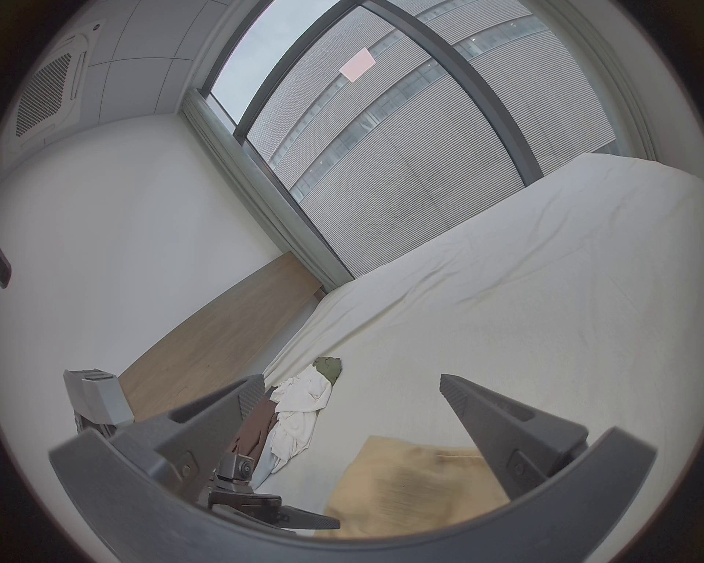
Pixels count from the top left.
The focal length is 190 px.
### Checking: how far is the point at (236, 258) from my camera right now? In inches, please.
Estimated at 46.7 inches.

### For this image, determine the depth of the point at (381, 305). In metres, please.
About 0.714 metres.

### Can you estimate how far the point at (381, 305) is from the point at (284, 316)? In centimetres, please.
Straight line: 73.8 centimetres.

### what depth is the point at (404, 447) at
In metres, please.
0.230 metres, roughly.

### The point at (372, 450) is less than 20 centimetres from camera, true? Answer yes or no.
No

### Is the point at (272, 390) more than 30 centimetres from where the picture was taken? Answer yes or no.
Yes

